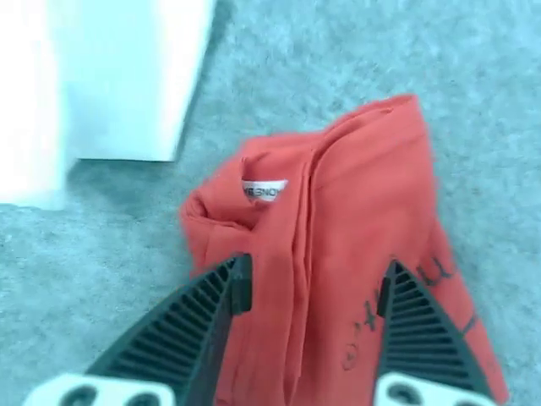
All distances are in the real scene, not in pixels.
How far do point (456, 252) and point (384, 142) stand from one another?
0.285 feet

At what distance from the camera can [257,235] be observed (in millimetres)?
153

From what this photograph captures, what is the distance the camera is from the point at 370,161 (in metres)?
0.16

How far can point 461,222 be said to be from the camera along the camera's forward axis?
0.678 ft

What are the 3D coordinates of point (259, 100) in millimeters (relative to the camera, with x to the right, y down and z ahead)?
(-10, -53, 195)

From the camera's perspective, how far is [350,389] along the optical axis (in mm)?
153

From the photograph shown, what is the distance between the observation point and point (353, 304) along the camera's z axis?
15.3 cm

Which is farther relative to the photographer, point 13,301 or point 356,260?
point 13,301

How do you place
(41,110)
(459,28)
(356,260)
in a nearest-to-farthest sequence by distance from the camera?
(41,110), (356,260), (459,28)

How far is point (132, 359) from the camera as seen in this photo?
0.08 metres

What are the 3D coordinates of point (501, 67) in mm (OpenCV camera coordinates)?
(125, -76, 214)

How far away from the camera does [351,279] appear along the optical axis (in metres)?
0.15

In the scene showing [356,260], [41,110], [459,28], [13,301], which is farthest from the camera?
[459,28]

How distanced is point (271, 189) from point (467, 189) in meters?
0.12

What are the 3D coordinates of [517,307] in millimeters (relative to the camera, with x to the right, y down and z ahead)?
(130, 57, 208)

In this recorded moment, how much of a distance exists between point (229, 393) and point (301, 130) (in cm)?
12.6

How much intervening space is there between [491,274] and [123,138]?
201mm

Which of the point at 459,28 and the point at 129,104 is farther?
the point at 459,28

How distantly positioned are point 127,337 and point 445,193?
176mm

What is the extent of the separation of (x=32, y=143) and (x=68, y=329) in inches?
3.77

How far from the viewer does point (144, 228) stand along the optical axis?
0.609ft

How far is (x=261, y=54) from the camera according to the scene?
0.642ft

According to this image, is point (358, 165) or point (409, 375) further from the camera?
point (358, 165)
